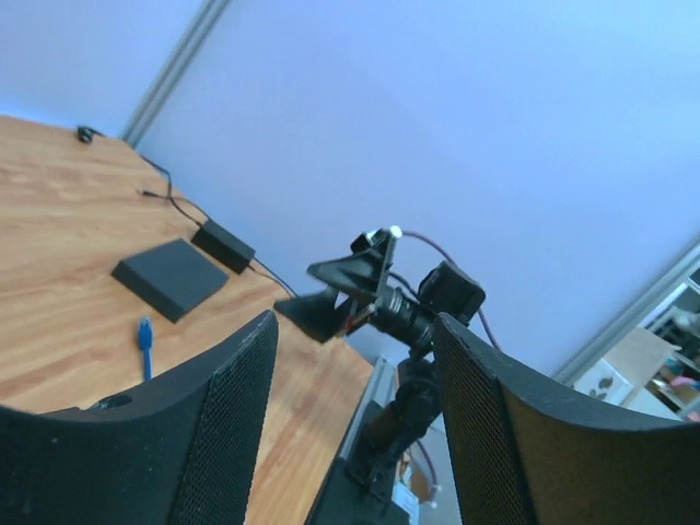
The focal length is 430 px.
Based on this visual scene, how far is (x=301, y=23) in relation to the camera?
82.9cm

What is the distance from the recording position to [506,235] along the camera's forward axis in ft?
2.670

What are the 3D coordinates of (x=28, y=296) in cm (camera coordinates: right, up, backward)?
(-31.8, -3.0, -40.8)

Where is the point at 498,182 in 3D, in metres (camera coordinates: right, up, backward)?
(0.266, 0.157, -0.803)

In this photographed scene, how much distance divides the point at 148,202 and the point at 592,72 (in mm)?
808

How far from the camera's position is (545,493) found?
63 millimetres

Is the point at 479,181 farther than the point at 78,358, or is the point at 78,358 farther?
the point at 479,181

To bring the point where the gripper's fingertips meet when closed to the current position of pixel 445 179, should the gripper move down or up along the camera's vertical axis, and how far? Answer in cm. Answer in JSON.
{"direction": "up", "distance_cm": 18.6}

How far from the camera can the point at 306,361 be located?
0.677 m

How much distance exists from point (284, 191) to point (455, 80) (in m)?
0.397

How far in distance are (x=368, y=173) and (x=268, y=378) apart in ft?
2.464

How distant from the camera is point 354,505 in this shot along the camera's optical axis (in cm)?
48.5

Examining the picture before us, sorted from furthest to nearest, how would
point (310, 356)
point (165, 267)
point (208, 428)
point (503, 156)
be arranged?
point (503, 156) > point (310, 356) > point (165, 267) > point (208, 428)

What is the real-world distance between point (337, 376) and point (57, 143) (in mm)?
589

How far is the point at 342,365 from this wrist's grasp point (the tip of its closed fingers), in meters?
0.625

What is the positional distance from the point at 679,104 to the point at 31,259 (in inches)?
38.74

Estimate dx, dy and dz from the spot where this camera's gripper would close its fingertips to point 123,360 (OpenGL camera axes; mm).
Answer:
(-234, -75, -276)

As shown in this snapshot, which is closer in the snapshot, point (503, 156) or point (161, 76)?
point (503, 156)

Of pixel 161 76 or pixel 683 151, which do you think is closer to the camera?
pixel 683 151

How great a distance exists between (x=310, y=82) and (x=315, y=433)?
0.654 metres

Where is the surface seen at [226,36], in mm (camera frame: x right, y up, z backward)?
(-264, 464, -857)

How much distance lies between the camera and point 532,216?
2.624ft

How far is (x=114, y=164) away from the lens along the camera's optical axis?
2.484ft

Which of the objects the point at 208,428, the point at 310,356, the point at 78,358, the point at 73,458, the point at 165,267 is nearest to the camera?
the point at 73,458

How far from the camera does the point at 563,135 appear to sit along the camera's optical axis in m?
0.767

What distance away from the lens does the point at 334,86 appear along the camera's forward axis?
84.0 centimetres

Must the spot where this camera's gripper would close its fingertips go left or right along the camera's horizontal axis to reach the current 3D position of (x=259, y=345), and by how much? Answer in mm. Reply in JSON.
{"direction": "left", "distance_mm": 27}
